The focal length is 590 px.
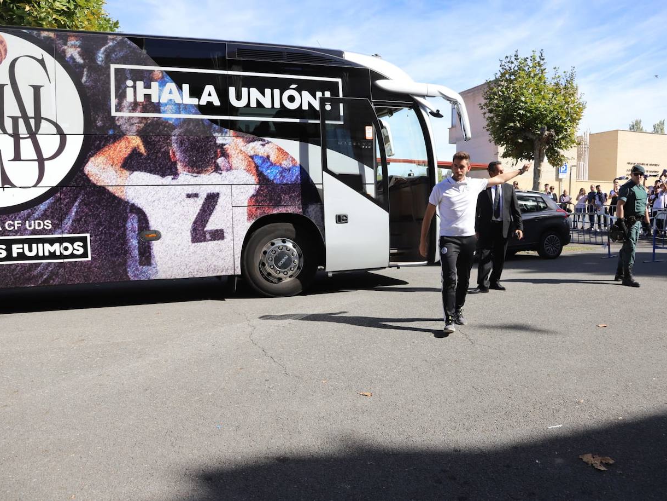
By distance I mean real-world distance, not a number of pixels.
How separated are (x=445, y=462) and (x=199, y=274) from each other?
5.27m

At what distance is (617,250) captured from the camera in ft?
51.4

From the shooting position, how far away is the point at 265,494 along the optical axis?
2.94m

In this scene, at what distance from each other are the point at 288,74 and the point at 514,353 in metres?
4.89

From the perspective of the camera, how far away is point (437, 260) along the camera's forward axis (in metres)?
8.47

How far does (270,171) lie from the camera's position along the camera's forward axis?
803 centimetres

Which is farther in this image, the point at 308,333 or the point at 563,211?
the point at 563,211

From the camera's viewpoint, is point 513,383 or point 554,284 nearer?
point 513,383

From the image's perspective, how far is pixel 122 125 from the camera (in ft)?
24.4

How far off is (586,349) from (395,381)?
2067 millimetres

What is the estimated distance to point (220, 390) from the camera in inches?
176

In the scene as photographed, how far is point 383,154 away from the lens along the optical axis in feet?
28.4

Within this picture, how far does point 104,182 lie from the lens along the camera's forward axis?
744 cm

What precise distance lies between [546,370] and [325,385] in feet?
6.01

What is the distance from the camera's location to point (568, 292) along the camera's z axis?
340 inches

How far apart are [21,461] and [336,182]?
572cm

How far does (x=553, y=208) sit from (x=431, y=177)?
576cm

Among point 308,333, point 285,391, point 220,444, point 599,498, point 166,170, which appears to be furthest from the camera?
point 166,170

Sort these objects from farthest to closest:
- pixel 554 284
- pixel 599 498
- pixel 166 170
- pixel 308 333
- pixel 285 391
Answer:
pixel 554 284 → pixel 166 170 → pixel 308 333 → pixel 285 391 → pixel 599 498

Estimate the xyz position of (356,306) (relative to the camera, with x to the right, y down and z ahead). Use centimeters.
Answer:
(30, 73, 769)

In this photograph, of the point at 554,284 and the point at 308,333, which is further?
the point at 554,284

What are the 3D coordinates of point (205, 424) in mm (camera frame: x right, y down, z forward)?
(-822, 1117, 3828)

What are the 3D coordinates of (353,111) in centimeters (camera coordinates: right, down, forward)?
(28, -197, 840)
